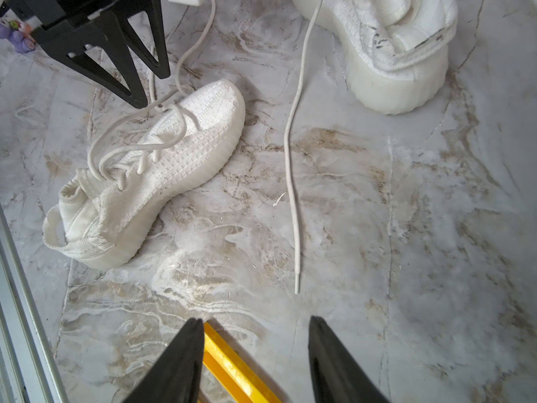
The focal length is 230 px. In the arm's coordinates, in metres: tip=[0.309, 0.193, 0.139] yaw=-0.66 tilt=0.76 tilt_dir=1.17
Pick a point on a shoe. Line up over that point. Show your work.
Shoe: pixel (114, 197)
Spot straight below the gripper: (288, 294)
Offset right in the picture ~ -0.146 m
Offset up in the picture ~ 0.078 m
Picture right, in the arm's axes = (cos(yaw), sin(yaw)) = (cos(-0.66), sin(-0.66)) = (0.790, -0.613)
Picture up, in the arm's axes = (-sin(yaw), cos(yaw)) = (0.613, 0.790)
Move = offset right * picture right + offset up * picture up = -0.146 * (0.790, -0.613) + 0.078 * (0.613, 0.790) = (-0.068, 0.151) m
Target = tip + move = (0.309, 0.193) + (-0.068, 0.151) = (0.241, 0.344) m
Distance to move = sqrt((-0.068)**2 + 0.151**2) = 0.166 m
Already lined up (within 0.02 m)? 0.166 >= 0.02, so no
